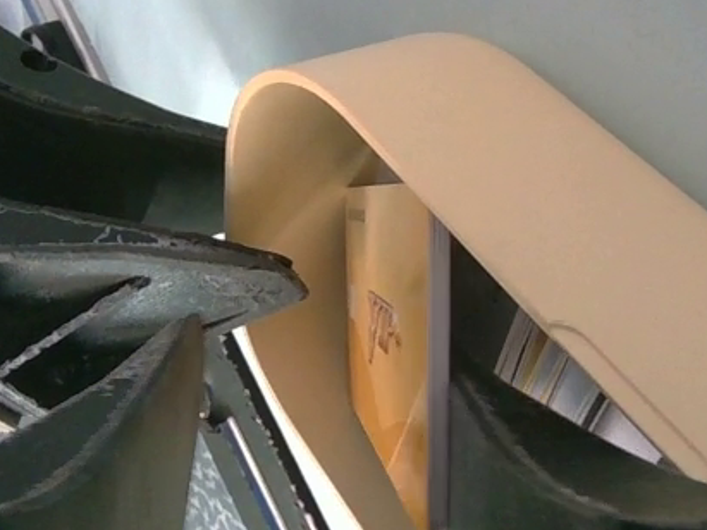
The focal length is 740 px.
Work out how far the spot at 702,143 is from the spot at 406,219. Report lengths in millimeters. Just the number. 49
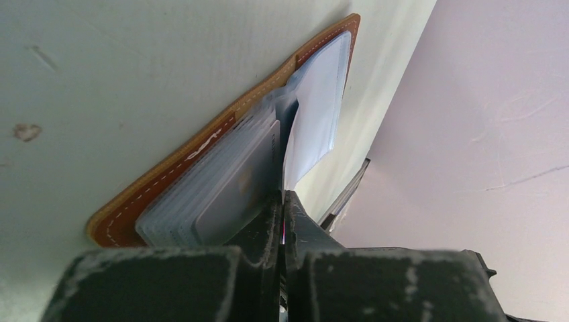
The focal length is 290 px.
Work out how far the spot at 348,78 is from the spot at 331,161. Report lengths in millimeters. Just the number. 111
